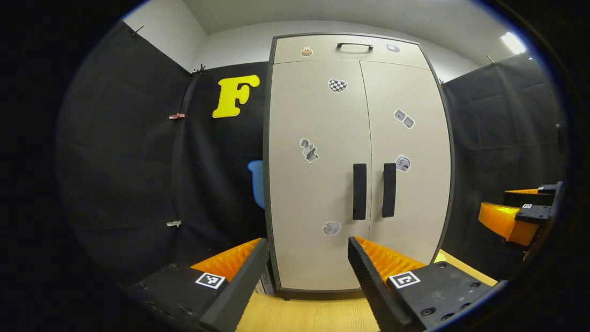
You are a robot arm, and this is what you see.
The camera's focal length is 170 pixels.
Tell me the distance from the viewpoint to point x=243, y=206.
From where the picture was taken, point x=243, y=206 is about 38.1 in away.
Tell me the distance from the viewpoint to the cabinet at x=359, y=162.
From where the picture was taken, the cabinet at x=359, y=162 is about 15.0 in away.
Tell me the distance from the viewpoint to point x=344, y=222.
From where the picture was taken, point x=344, y=222 is about 15.4 in away.
Tell me the distance from the viewpoint to point x=207, y=63.
From where the picture was taken, point x=207, y=63 is about 40.6 in away.
Tell me the distance from the viewpoint to point x=386, y=98.
From where the picture was taken, point x=386, y=98 is about 14.5 in away.
